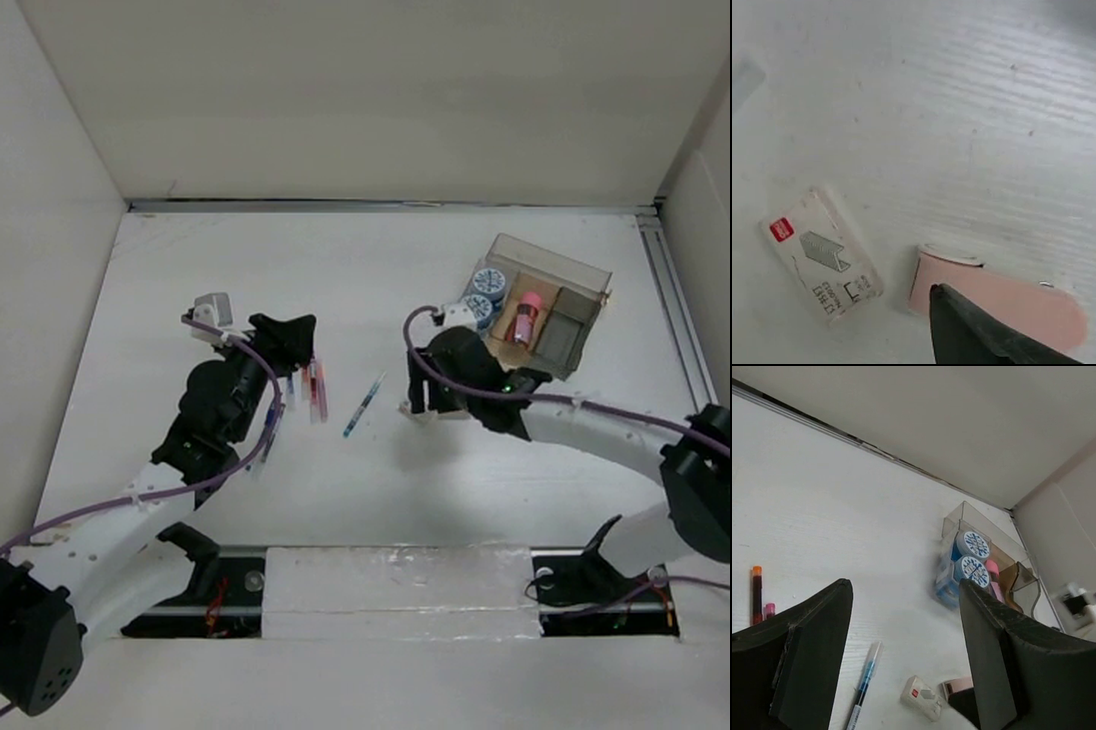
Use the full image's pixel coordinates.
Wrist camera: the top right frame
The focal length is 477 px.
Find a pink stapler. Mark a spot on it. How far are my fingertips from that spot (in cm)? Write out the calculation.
Where the fingertips would meet: at (828, 296), depth ~ 14.9 cm
Pink stapler: at (998, 304), depth ~ 17.9 cm
Ahead = object depth - fingertip depth = 17.9 - 14.9 = 3.0 cm
Right of the fingertips ~ 6.4 cm
Down from the fingertips ~ 0.7 cm
Straight-line distance = sqrt(ahead**2 + right**2 + down**2) = sqrt(3.0**2 + 6.4**2 + 0.7**2) = 7.1 cm
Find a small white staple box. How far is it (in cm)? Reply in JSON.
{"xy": [820, 253], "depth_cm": 20.1}
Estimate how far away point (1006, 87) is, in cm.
19.7
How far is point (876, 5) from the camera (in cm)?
20.1
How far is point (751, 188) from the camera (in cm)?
21.7
